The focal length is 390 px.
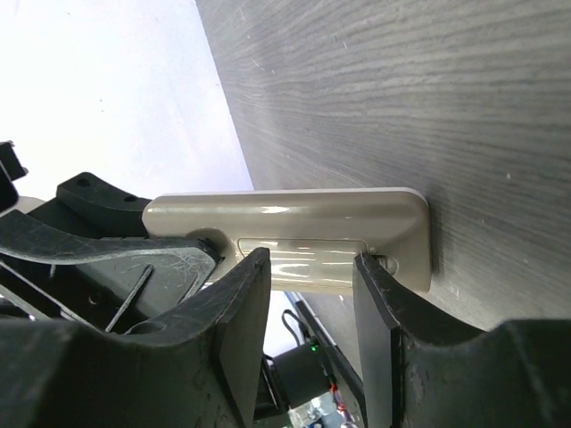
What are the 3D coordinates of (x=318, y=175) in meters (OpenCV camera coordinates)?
(0.024, -0.027, 0.267)

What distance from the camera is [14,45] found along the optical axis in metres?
0.547

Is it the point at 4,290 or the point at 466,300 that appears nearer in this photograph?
the point at 466,300

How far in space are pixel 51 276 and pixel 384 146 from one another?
0.568ft

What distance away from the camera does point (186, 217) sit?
178 mm

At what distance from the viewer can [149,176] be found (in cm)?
64.4

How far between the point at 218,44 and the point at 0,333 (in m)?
0.487

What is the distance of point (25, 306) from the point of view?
0.684 feet

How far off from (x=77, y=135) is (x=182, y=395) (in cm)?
63.2

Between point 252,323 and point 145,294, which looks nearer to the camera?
point 252,323

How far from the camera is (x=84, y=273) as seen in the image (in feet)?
0.662

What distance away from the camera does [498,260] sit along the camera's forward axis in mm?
116

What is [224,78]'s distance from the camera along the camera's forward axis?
509 millimetres

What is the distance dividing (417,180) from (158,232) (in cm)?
12.2

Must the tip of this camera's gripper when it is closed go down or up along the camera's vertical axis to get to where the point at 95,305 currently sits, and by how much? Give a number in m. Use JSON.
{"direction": "down", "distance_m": 0.029}

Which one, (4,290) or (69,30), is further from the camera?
(69,30)

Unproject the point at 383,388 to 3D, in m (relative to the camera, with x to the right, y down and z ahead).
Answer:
(0.020, 0.035, 0.076)

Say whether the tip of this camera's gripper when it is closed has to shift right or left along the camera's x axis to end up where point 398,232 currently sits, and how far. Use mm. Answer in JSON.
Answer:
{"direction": "right", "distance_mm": 32}

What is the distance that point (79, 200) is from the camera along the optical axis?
0.748ft

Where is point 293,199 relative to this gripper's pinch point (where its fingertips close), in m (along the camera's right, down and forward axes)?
(-0.006, -0.023, 0.006)

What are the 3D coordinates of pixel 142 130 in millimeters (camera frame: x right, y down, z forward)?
(-220, -129, 618)

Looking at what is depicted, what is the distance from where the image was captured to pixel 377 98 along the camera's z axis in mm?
154

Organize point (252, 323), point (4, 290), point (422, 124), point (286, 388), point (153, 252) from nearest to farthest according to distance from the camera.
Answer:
point (252, 323) → point (422, 124) → point (153, 252) → point (4, 290) → point (286, 388)

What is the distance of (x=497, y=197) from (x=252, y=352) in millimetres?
83

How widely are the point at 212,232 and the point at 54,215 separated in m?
0.111

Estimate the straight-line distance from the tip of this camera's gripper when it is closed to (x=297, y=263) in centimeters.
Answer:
1.4

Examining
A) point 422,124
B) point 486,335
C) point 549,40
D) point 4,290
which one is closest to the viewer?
point 486,335
